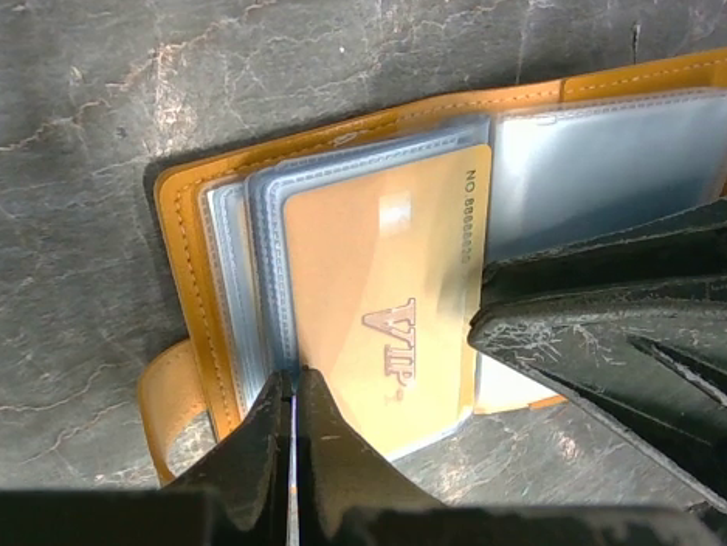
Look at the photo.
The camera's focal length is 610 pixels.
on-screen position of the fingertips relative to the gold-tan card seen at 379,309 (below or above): below
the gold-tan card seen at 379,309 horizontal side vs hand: right
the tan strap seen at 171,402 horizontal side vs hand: left
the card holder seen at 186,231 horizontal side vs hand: left
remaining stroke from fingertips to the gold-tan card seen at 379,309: 0.6 inches
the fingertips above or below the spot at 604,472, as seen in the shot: above
